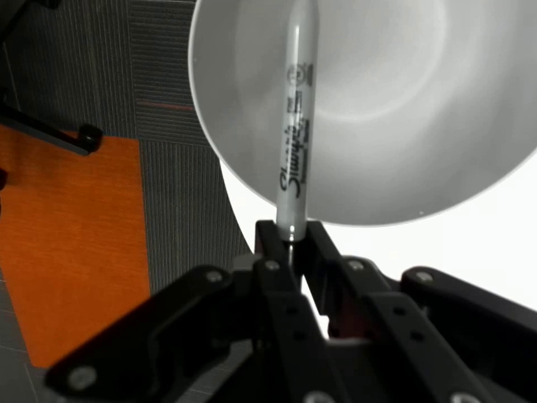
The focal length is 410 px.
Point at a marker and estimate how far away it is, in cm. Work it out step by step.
Position in the image: (295, 122)
Edge pixels: (283, 120), (311, 121)
Size in the image = sqrt((311 - 283)**2 + (121 - 120)**2) = 28 px
True size ~ 1.0 cm
Distance = focal length * true size / size in the image = 410 * 1.0 / 28 = 14.6 cm
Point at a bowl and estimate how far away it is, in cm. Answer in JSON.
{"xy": [412, 190], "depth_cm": 23.3}
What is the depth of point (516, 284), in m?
0.311
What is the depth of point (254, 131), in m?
0.247
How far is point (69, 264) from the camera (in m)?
1.459
